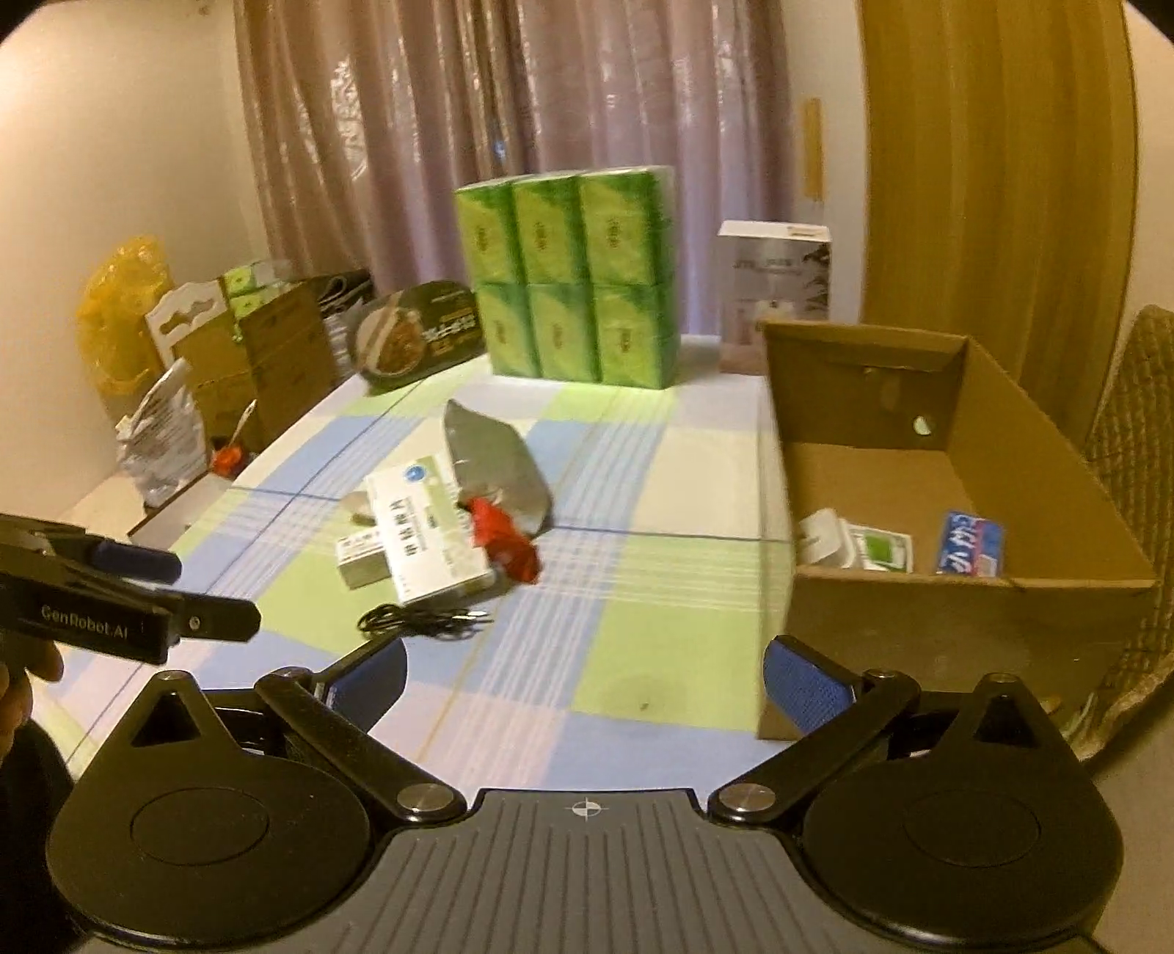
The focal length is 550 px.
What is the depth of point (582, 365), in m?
0.665
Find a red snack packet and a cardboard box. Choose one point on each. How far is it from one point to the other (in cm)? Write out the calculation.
Red snack packet: at (495, 531), depth ≈ 39.2 cm
Cardboard box: at (899, 428), depth ≈ 47.8 cm
Offset across the image ≈ 38.7 cm
Depth offset = 47.8 − 39.2 = 8.6 cm
Straight-line distance = √(offset across the image² + depth offset²) = √(38.7² + 8.6²) = 39.6 cm
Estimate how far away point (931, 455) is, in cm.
47.7
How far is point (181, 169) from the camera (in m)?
1.244
